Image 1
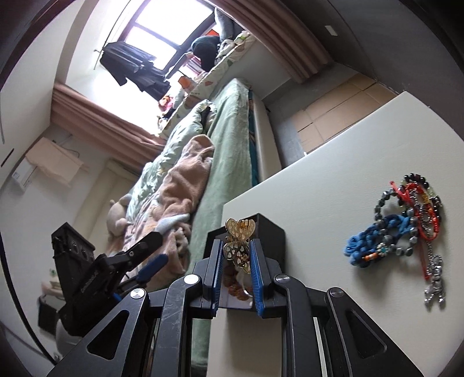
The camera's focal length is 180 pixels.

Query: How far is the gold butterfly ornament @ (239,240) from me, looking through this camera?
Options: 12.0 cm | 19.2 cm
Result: 12.0 cm
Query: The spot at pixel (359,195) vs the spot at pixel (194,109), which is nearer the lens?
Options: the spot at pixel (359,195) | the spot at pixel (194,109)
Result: the spot at pixel (359,195)
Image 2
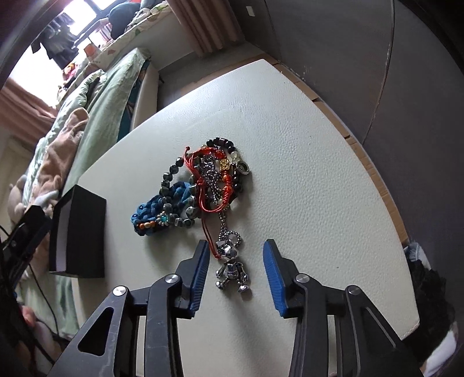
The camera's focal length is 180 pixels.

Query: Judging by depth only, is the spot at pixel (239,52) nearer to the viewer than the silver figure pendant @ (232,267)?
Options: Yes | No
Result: No
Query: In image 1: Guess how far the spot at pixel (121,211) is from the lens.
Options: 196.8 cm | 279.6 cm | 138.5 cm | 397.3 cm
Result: 138.5 cm
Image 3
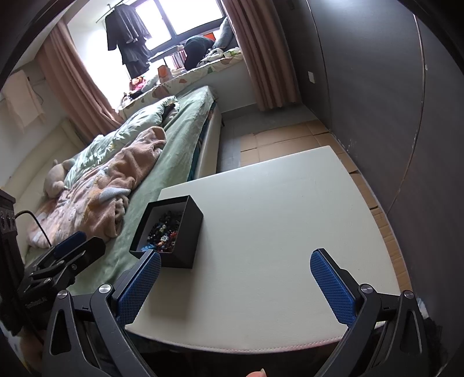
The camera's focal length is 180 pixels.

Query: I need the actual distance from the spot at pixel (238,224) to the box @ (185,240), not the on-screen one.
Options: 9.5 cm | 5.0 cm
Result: 9.5 cm
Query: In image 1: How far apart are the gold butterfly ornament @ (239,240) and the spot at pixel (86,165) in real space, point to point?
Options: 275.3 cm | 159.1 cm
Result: 275.3 cm
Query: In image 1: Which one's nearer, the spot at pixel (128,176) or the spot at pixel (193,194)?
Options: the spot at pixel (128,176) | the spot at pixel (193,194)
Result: the spot at pixel (193,194)
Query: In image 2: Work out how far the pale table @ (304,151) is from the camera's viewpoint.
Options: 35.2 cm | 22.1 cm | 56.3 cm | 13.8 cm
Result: 13.8 cm
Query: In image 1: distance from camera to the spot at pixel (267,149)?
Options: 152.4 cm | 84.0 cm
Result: 84.0 cm
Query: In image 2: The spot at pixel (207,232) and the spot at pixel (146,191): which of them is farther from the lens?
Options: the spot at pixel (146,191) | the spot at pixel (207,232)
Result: the spot at pixel (146,191)
